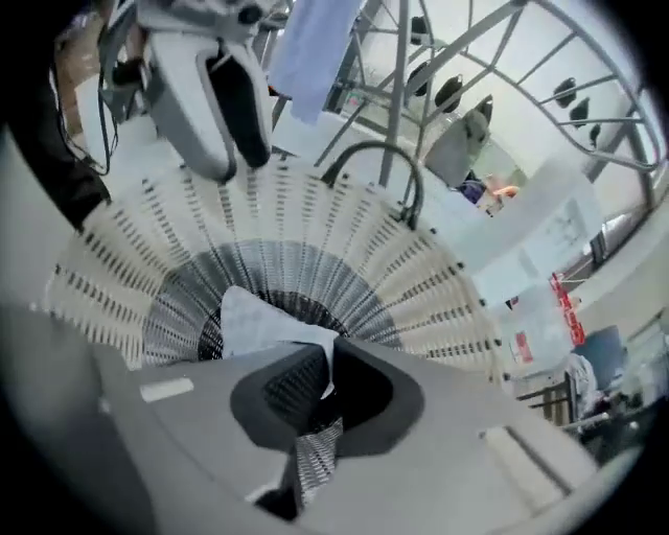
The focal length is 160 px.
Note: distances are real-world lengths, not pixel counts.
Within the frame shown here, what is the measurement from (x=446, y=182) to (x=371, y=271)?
2.459 feet

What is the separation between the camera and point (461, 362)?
0.442 ft

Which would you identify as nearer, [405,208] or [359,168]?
[405,208]

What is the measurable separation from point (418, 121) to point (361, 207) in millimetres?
595

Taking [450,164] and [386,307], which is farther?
[450,164]

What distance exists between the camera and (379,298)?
0.844 ft

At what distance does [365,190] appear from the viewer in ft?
0.623

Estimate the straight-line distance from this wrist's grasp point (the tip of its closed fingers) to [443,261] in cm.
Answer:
14.6

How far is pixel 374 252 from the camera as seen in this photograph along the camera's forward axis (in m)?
0.234

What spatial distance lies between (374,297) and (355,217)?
138 mm

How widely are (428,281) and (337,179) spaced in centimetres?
17.4

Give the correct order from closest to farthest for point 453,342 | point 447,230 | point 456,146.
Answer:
point 453,342 → point 456,146 → point 447,230

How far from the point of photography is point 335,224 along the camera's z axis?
0.245 m

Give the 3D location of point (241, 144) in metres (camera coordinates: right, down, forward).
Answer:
(-0.082, -0.101, 0.108)

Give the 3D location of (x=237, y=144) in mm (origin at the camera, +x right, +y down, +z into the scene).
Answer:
(-85, -101, 107)

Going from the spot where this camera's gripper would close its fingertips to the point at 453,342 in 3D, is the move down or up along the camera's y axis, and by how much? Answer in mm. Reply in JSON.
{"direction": "down", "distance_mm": 43}

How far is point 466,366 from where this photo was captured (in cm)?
12.8

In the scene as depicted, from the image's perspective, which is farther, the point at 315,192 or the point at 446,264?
the point at 315,192

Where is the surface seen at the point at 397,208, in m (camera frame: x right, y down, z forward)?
(0.075, -0.062, 0.178)

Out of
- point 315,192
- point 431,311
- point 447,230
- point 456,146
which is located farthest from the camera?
point 447,230

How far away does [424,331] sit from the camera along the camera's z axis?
0.608ft

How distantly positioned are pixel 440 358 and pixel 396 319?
0.289 ft

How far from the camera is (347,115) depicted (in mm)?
777

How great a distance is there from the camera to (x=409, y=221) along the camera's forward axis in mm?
174

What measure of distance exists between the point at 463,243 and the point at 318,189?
92.8 cm

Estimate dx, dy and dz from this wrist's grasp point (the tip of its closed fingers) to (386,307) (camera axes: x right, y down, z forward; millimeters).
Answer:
(91, 26, 143)

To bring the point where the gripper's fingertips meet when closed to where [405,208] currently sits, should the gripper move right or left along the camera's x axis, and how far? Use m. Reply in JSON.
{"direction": "right", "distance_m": 0.088}
